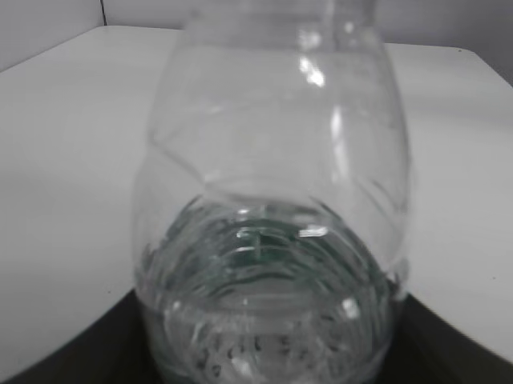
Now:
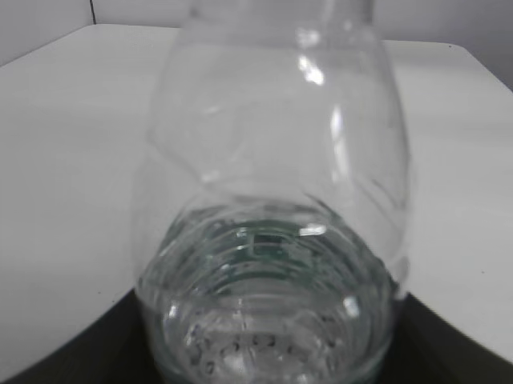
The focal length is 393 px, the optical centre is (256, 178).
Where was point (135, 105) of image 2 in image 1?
[143, 104]
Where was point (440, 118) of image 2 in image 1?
[445, 119]
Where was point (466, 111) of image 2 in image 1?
[471, 113]
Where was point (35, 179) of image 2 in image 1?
[45, 175]
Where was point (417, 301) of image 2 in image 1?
on the gripper
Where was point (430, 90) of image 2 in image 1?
[436, 91]
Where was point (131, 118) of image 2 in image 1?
[138, 117]
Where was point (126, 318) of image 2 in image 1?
on the gripper
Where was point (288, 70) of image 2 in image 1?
[295, 71]
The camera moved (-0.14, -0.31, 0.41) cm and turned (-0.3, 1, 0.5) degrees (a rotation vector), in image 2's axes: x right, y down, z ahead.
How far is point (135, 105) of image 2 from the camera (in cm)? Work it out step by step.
In image 1: (143, 104)
Lens distortion: small
Without the rotation = (143, 104) rotated by (0.3, -1, -0.5) degrees = (135, 103)
Disparity in y = 103 - 105 = -2 px, too small to triangulate
Depth ~ 40.2 cm
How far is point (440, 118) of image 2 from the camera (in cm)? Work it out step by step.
In image 1: (445, 119)
Lens distortion: small
Without the rotation = (445, 119) rotated by (0.3, -1, -0.5) degrees = (436, 116)
Disparity in x = 436 - 440 = -4 px, too small to triangulate
Depth ~ 39.9 cm
